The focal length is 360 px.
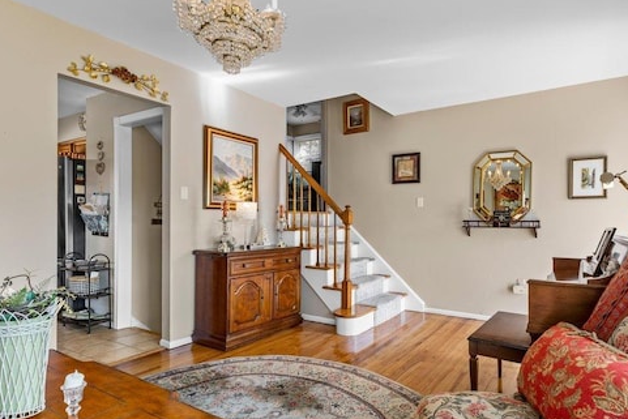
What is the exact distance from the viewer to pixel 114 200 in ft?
13.2

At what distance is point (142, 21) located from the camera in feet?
8.85

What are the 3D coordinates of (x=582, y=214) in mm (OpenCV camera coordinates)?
(2724, 55, 3423)

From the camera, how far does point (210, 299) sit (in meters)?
3.36

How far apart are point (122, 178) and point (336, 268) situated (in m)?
2.46

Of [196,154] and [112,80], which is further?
[196,154]

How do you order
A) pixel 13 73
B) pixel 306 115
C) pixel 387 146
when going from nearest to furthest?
pixel 13 73 → pixel 387 146 → pixel 306 115

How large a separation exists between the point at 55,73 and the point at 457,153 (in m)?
3.77

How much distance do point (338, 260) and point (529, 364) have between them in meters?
3.25

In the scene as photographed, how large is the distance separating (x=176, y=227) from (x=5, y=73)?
1515 mm

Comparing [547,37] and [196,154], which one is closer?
[547,37]

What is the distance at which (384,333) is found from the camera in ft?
11.6

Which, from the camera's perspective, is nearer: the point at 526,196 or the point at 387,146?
the point at 526,196

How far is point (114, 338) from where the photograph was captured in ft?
12.0

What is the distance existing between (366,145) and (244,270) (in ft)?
8.20

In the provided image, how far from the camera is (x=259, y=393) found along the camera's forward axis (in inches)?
90.4

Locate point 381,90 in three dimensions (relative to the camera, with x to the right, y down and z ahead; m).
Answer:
(0.73, -1.24, 3.79)

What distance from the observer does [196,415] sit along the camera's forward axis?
105 centimetres

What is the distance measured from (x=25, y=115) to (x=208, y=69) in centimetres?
145

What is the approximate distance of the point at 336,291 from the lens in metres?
3.83

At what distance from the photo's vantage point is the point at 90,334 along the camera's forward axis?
380 centimetres

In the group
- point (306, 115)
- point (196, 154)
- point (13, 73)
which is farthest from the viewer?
point (306, 115)

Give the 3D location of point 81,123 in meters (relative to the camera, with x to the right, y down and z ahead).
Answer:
(-2.94, -1.09, 4.99)
